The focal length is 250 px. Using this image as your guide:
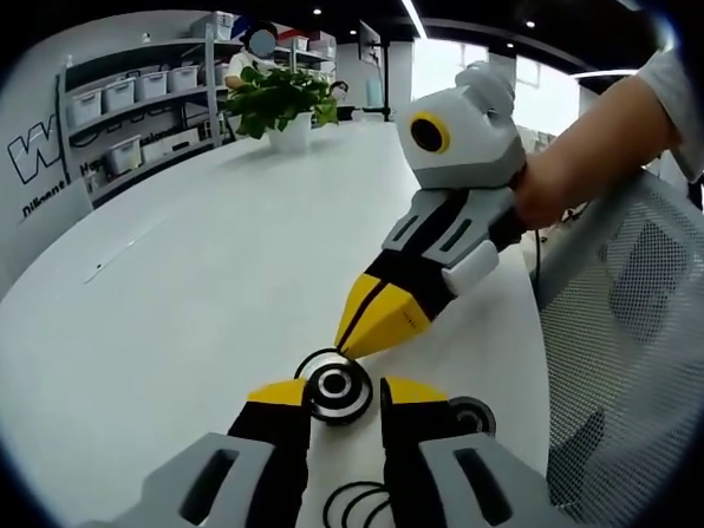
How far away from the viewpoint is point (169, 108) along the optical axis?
5.626 feet

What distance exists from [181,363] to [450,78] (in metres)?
5.661

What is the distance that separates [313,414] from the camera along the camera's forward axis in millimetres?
122

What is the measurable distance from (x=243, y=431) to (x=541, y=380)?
0.203 metres

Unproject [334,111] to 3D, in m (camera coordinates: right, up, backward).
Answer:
(-0.054, 0.462, -0.660)

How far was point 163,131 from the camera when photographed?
1.804 meters

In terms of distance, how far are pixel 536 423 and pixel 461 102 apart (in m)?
0.215

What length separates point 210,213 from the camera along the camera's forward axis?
38.0 centimetres

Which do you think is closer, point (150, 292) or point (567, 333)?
point (567, 333)

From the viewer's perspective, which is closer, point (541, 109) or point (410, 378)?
point (410, 378)

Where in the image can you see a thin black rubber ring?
(317, 358)

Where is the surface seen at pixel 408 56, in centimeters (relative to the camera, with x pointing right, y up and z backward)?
(110.5, 423.0, -369.4)

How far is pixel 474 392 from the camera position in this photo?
0.468ft

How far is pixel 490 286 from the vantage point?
228 mm

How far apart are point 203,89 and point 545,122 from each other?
5.778 meters

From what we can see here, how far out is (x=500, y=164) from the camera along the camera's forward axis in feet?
0.380

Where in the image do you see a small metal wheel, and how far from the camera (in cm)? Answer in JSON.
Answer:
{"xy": [339, 386], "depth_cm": 13.3}

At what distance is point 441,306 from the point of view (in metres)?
0.129

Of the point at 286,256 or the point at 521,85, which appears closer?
the point at 286,256
